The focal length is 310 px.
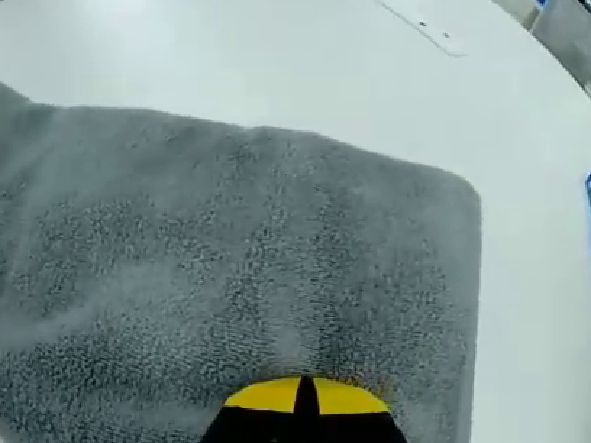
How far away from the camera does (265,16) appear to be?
222mm

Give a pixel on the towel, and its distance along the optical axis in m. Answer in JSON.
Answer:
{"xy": [216, 254], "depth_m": 0.119}

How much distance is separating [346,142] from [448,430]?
0.162 metres

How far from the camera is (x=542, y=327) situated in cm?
15.0

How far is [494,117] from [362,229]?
0.212 m

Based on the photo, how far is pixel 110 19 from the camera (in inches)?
7.69

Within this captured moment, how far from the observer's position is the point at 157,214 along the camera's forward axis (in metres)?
0.121

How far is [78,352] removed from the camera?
8.9 centimetres

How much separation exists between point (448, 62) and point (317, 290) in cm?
27.8

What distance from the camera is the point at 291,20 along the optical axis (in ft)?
0.741

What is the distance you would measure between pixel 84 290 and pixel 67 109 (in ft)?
0.377

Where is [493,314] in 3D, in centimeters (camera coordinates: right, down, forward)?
(11.5, 5.4, 14.6)

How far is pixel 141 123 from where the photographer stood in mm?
141

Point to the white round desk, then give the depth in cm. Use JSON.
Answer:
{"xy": [260, 23], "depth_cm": 21.5}

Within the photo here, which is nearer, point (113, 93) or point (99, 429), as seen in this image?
point (99, 429)

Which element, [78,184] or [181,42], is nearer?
[78,184]

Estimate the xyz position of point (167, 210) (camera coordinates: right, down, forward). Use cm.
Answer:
(-5.5, -0.5, 12.2)

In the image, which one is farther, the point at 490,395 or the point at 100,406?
the point at 490,395

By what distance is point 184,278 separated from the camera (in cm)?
11.2
